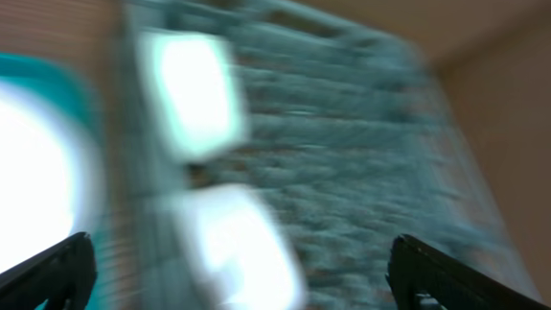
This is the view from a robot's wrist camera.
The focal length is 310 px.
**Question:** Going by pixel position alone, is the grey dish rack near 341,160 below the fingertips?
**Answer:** no

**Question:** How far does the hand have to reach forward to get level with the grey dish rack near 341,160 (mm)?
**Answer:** 308 mm

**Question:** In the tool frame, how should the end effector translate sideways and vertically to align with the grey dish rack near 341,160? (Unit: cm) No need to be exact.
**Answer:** 14 cm right, 14 cm down

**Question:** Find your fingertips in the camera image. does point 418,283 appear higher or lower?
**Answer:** lower

